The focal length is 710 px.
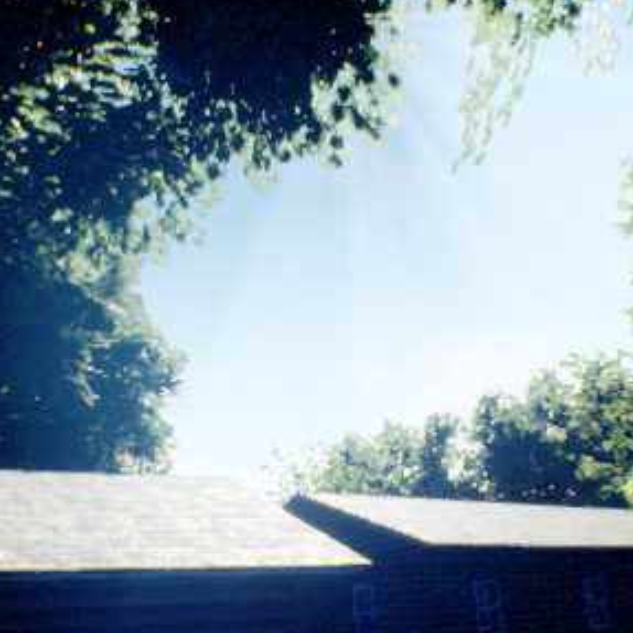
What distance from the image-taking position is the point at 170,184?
972 cm

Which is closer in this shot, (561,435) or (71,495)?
(71,495)

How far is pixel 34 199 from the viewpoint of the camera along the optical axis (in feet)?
29.1

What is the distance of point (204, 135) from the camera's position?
10711mm

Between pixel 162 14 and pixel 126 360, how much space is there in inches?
885

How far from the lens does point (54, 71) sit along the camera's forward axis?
11.4 meters

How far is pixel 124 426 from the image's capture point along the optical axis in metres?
31.0

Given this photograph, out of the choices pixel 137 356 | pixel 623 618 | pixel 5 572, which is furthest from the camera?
pixel 137 356

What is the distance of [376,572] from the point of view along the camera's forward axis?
21.0 metres

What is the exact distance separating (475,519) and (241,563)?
16687mm

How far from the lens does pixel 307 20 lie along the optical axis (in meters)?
10.1

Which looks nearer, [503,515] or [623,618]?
[623,618]

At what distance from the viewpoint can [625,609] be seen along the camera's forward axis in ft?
78.6

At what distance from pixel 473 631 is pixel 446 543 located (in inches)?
129

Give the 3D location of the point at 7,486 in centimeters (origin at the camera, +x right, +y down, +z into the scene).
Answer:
(-565, 311, 1242)

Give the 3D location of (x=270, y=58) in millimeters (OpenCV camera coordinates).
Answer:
(-696, -3677, 10372)

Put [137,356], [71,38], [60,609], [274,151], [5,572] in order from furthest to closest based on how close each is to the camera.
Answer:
[137,356], [274,151], [60,609], [5,572], [71,38]

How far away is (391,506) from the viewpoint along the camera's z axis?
2412 cm

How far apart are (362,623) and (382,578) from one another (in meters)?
10.2

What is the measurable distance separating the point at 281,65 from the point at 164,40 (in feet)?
5.05

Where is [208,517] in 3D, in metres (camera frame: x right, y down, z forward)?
(-1.82, 3.35, 11.45)

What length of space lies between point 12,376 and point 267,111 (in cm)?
1470

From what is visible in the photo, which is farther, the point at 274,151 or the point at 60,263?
the point at 274,151
